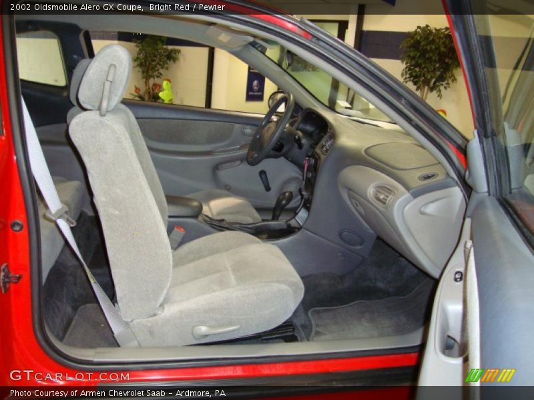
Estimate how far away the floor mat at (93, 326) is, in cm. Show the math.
Opposite edges: (62, 342), (116, 342)
True size ~ 20.3 cm
Size in pixels = 116 - 62 = 54 px
Focal length ~ 460 px
Depth = focal length * true size / size in pixels = 460 * 20.3 / 54 = 172.9 cm
